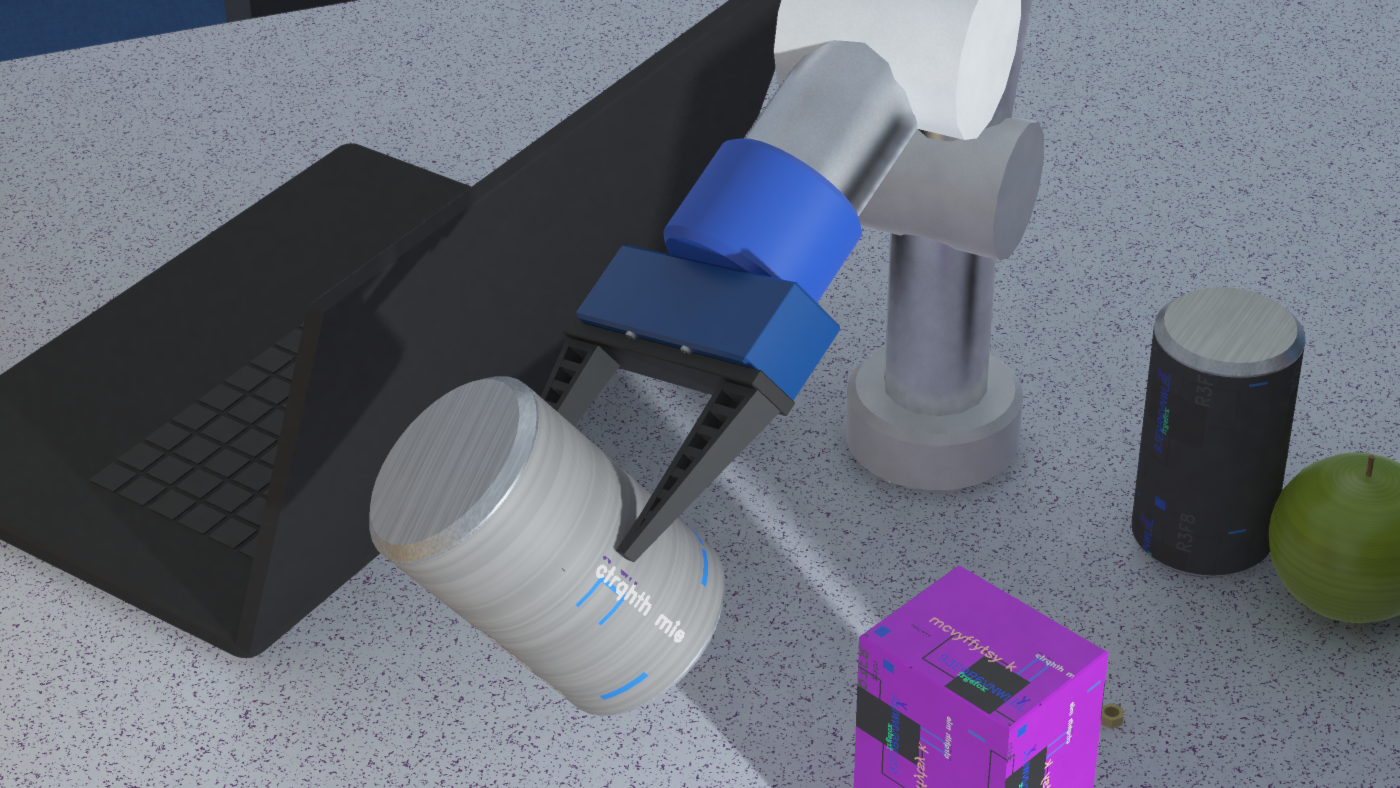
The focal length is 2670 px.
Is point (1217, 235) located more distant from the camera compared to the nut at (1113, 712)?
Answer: yep
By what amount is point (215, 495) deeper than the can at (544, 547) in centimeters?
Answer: 39
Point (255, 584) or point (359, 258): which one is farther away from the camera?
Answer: point (359, 258)
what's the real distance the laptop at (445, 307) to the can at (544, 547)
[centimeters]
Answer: 27
